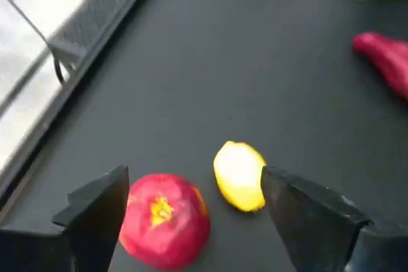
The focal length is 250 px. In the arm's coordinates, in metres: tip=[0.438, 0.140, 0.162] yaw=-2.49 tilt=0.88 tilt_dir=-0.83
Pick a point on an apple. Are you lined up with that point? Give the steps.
Apple: pixel (162, 231)
Spot straight below the gripper: (200, 221)
Error right in the image ~ -0.027 m
Error up in the image ~ -0.008 m
Image right, in the arm's axes = (cos(yaw), sin(yaw)) = (cos(-2.49), sin(-2.49)) = (-0.795, -0.606)
Image up, in the arm's axes = (-sin(yaw), cos(yaw)) = (0.606, -0.795)
Move = error right * image right + error up * image up = -0.027 * (-0.795, -0.606) + (-0.008) * (0.606, -0.795) = (0.017, 0.023) m
Target = tip + move = (0.438, 0.140) + (0.017, 0.023) = (0.455, 0.163) m
Distance to move = sqrt(0.017**2 + 0.023**2) = 0.029 m
Lined up (within 0.02 m)? 0.029 >= 0.02, so no
